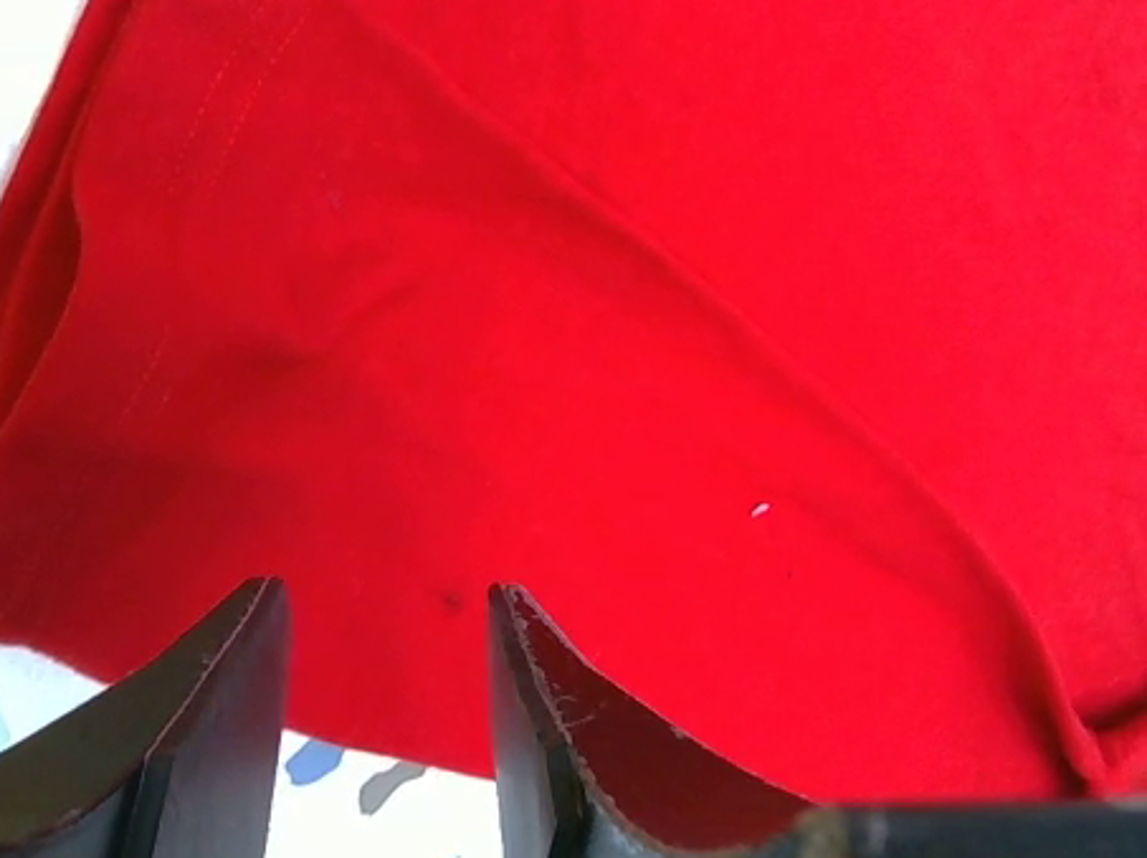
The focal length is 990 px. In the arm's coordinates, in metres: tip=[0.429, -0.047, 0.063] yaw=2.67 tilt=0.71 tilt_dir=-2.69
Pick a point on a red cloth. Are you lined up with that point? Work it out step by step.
Red cloth: at (684, 231)
Going straight down, the gripper lands at: (274, 496)
Offset right in the image ≈ 0.098 m
Offset up in the image ≈ 0.047 m
Image right, in the arm's axes = (cos(yaw), sin(yaw)) = (cos(2.67), sin(2.67)) = (-0.891, 0.454)
Image up, in the arm's axes = (-sin(yaw), cos(yaw)) = (-0.454, -0.891)
Move = offset right × image right + offset up × image up = 0.098 × (-0.891, 0.454) + 0.047 × (-0.454, -0.891) = (-0.109, 0.003) m
Target = tip + move = (0.429, -0.047) + (-0.109, 0.003) = (0.320, -0.044) m
Length of the move = √((-0.109)² + 0.003²) = 0.109 m
Lined up (within 0.02 m)? 0.109 ≥ 0.02, so no
